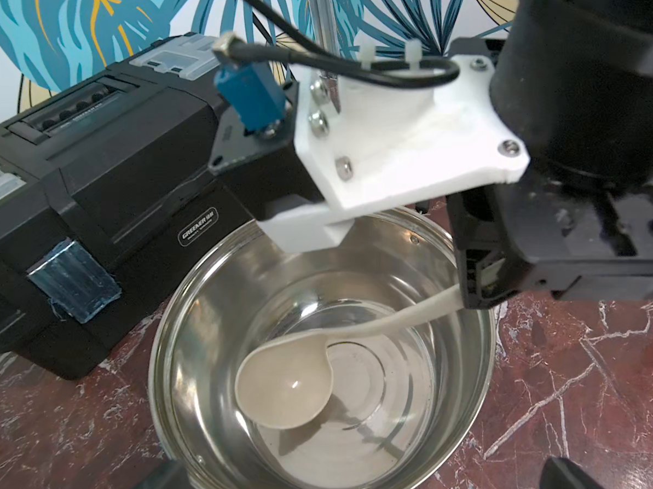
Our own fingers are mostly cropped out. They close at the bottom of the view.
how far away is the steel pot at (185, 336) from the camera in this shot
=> 307 millimeters
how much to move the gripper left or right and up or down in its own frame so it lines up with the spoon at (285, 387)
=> 70 millimeters to the left, then 154 millimeters down
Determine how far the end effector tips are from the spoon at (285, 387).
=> 252 millimeters
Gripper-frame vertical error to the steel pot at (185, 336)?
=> 101 millimeters down
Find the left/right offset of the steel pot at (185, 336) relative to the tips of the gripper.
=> 148 millimeters to the left
